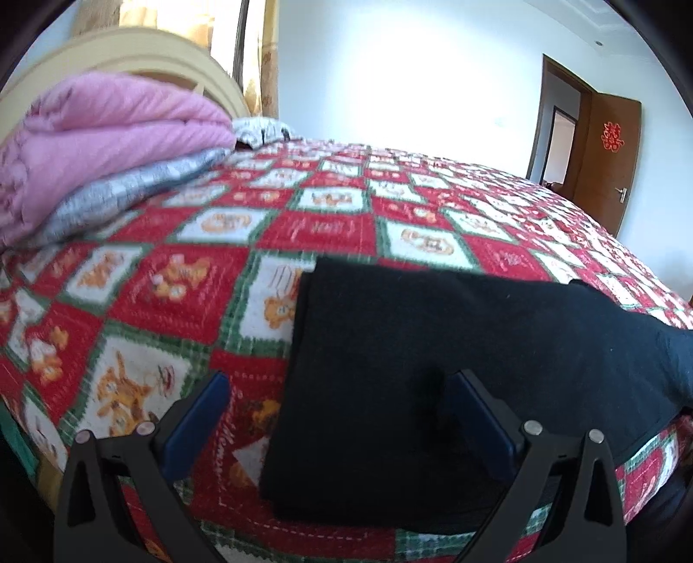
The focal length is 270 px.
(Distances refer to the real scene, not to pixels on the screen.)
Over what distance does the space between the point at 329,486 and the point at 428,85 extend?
99.84 inches

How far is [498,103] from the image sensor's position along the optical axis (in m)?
1.612

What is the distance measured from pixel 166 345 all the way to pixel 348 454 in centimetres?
11.6

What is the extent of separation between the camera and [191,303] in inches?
5.97

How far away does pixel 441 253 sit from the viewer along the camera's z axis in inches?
8.66

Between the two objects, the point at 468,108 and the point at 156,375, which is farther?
the point at 468,108

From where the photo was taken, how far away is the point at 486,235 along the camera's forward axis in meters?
0.276

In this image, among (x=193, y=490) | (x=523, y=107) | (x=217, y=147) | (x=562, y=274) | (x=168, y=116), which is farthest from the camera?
(x=523, y=107)

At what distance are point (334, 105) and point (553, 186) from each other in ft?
12.670

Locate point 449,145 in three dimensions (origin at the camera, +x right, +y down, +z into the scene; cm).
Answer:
(98.8, -134.2, 194.2)

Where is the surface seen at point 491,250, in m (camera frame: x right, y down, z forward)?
(0.162, -0.048, 0.244)

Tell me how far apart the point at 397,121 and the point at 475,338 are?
233.6 cm

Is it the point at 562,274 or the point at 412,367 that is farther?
the point at 562,274

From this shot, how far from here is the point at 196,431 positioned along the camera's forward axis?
0.071 metres

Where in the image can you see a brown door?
[610,147]

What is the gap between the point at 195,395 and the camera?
3.14 inches

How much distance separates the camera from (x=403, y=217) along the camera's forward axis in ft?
0.935

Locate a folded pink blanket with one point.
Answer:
(99, 134)

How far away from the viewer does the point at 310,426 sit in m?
0.090

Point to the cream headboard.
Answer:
(130, 47)
